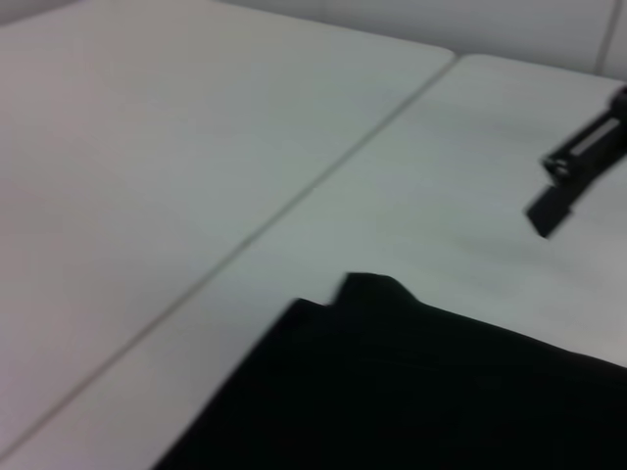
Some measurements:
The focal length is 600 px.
Along the camera's viewing axis, the spot at <559, 109> is 0.63 meters out.
Along the camera's viewing axis, the spot at <593, 100> is 0.65 meters out.
Along the camera's viewing axis, the spot at <559, 355> is 0.35 meters out.
